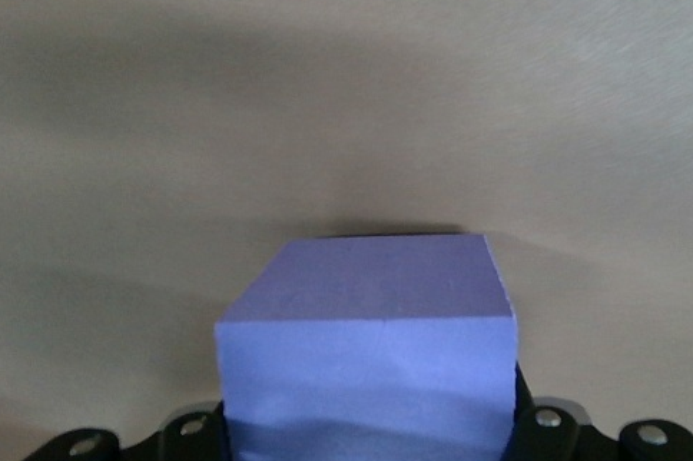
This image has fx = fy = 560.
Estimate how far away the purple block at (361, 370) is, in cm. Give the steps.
Real span ~ 5.6 cm
Edges: (221, 370), (513, 370)
Apparent span = 513 - 221 = 292 px
Distance from the camera = focal length * real span / apparent span = 560 * 5.6 / 292 = 10.7 cm
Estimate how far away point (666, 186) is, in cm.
17.2
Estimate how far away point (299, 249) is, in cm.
15.0
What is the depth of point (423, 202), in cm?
17.5
